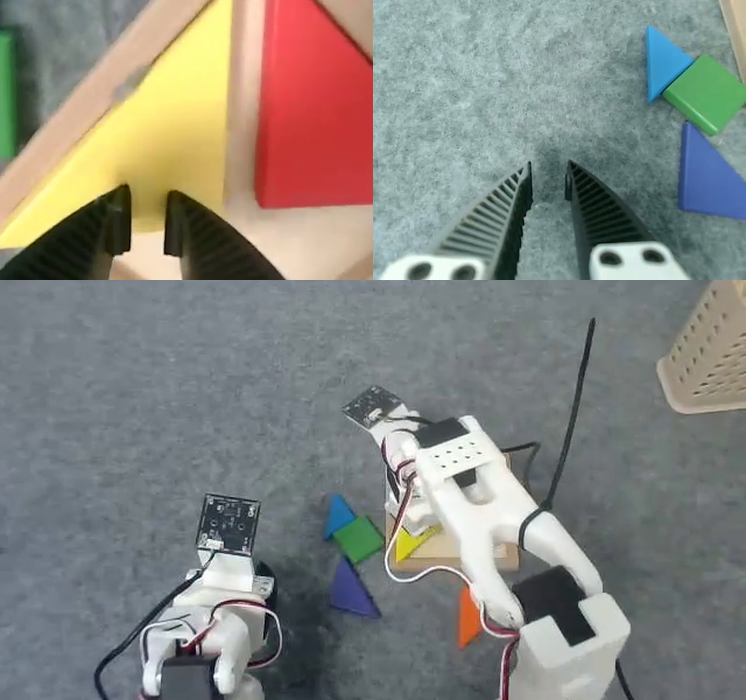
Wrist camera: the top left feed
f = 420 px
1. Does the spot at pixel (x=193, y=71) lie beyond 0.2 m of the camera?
No
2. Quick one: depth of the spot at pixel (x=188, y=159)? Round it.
Roughly 12 cm.
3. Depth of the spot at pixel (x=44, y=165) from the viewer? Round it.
About 12 cm.
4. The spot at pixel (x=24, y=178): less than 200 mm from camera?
Yes
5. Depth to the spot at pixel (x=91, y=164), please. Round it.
12 cm, roughly.
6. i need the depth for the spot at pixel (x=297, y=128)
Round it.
About 12 cm from the camera.
